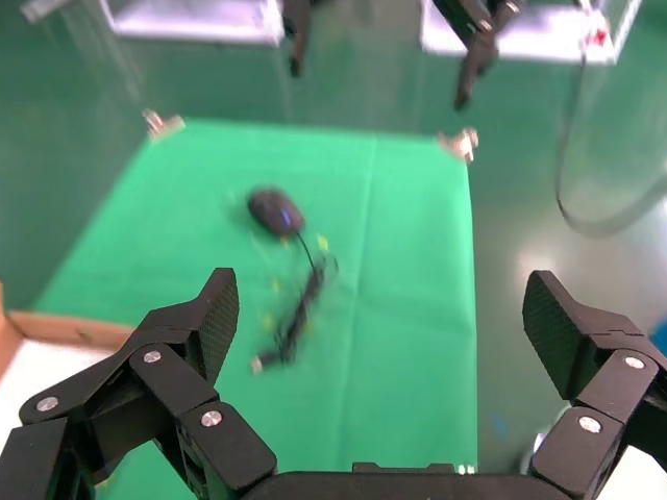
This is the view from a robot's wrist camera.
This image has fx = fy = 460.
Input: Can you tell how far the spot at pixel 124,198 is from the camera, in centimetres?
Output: 65.4 centimetres
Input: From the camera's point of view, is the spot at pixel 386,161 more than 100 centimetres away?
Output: No
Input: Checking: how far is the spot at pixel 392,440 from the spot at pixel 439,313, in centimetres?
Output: 15.5 centimetres
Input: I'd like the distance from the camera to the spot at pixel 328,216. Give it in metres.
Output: 0.618 metres
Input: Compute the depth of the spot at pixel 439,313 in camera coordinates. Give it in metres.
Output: 0.528 metres
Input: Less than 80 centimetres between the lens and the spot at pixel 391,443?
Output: Yes
